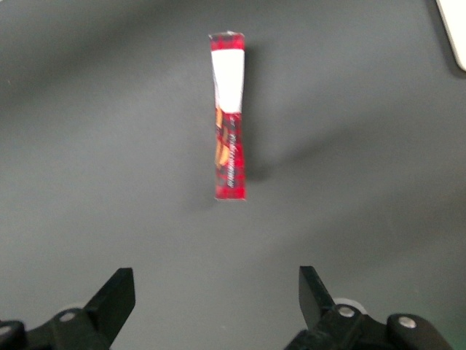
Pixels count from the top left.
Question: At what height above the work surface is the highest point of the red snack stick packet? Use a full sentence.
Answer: Measured up from the work surface, the highest point of the red snack stick packet is at 11.0 cm.

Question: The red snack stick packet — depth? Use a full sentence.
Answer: Looking through the camera, the red snack stick packet is about 33.2 cm away.

